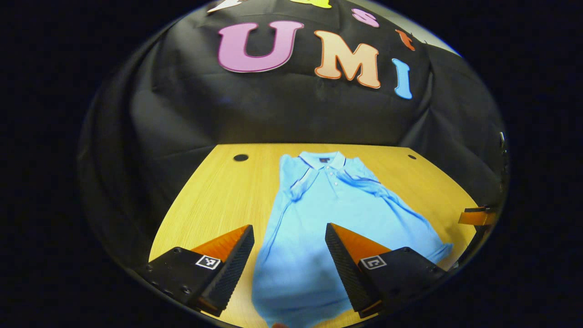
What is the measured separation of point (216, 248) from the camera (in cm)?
8.3

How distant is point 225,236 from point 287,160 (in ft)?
1.183

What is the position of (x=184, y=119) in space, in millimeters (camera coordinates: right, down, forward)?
(-433, -223, 440)

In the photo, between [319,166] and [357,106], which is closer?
[319,166]

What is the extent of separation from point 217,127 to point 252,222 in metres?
0.458

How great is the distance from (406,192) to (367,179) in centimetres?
15.4

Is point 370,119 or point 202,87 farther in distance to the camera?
point 370,119

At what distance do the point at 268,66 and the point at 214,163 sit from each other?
0.423 meters

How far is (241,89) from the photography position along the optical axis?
438 millimetres

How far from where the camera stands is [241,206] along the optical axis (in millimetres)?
278

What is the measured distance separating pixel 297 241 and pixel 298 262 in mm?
44

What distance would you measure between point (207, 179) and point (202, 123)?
303 mm

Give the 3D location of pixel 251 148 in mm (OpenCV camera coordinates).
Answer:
(-151, -83, 528)

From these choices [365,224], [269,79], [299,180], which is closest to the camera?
[365,224]

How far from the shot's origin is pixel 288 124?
0.545 metres

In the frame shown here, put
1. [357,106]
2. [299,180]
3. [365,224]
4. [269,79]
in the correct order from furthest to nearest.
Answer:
[357,106], [269,79], [299,180], [365,224]

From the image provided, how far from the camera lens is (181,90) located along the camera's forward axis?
0.370 metres

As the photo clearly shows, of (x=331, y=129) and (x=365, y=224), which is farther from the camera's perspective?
(x=331, y=129)

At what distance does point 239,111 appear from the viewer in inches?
19.22

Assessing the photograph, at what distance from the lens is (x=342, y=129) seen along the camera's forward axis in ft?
1.912

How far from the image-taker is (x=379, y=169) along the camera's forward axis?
0.446 metres

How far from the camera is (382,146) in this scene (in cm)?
65.9

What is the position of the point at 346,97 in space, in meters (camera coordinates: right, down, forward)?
(0.223, -0.324, 0.496)
